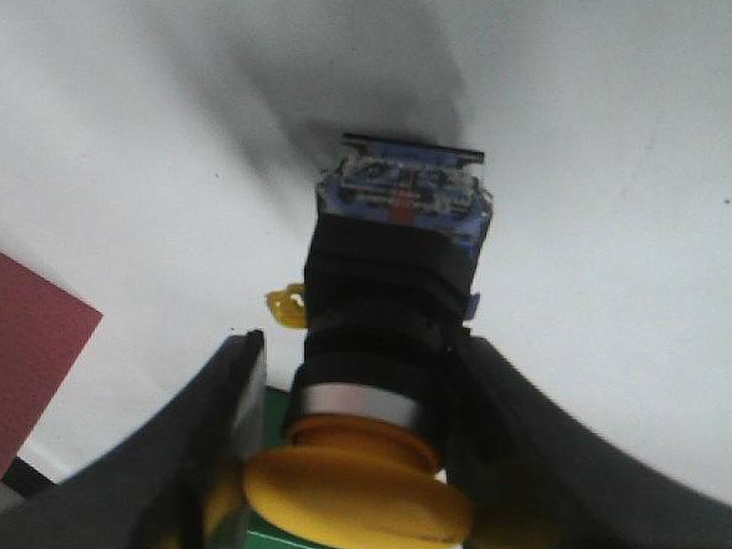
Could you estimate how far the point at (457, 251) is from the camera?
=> approx. 4.7 inches
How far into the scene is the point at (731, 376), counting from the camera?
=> approx. 6.9 inches
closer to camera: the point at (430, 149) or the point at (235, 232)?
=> the point at (430, 149)
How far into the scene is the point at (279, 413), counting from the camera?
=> approx. 8.3 inches
